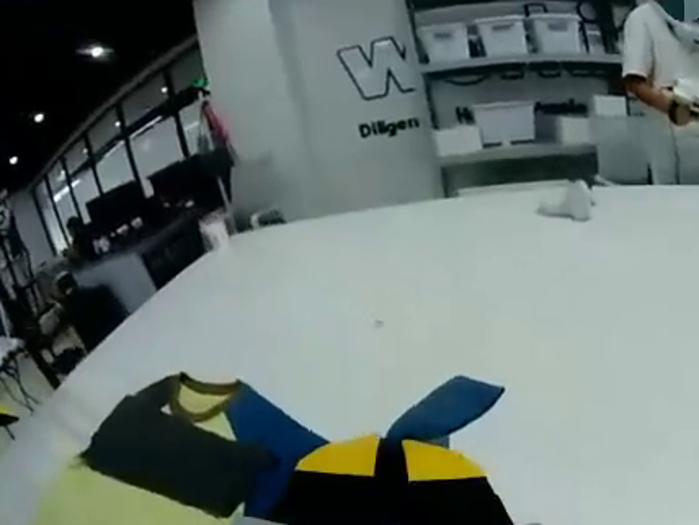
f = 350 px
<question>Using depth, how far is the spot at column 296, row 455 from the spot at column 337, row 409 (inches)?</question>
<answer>3 in</answer>
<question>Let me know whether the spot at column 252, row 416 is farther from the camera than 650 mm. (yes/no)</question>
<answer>no</answer>
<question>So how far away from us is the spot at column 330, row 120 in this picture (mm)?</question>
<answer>2542 mm</answer>
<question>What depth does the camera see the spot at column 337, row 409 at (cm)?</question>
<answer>35 cm</answer>
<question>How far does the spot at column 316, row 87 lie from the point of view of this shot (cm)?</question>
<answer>245 cm</answer>
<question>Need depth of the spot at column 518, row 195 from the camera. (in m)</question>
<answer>0.86 m</answer>
